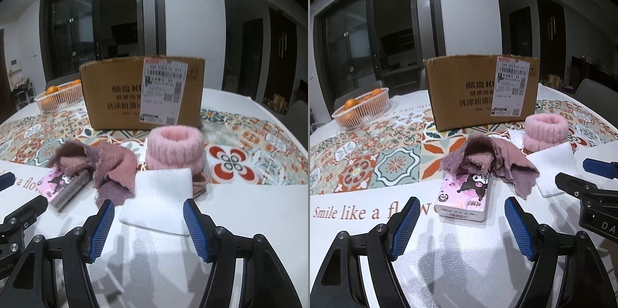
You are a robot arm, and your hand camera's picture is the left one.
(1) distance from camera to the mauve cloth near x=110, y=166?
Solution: 20 centimeters
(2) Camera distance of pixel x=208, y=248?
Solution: 6 centimeters
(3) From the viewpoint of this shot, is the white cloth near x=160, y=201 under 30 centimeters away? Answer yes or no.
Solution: yes
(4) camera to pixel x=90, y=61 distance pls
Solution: 138 centimeters
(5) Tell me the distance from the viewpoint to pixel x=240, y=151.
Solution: 25 centimeters
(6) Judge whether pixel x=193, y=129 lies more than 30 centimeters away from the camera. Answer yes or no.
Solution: no
